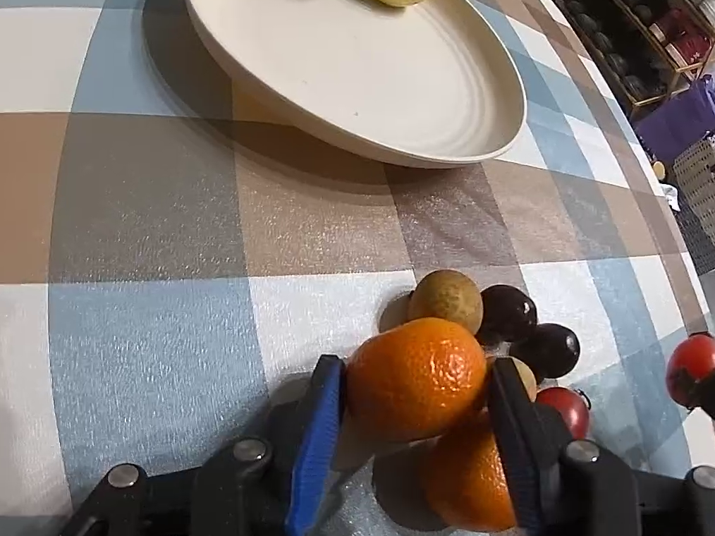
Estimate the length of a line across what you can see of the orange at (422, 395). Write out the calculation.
Real size ≈ 3.5 cm
Opposite edges: (390, 328), (441, 434)
Apparent size = sqrt((441 - 390)^2 + (434 - 328)^2) = 118 px
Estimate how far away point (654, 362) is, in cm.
28.7
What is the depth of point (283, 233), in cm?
16.2
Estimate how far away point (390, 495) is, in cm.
14.0
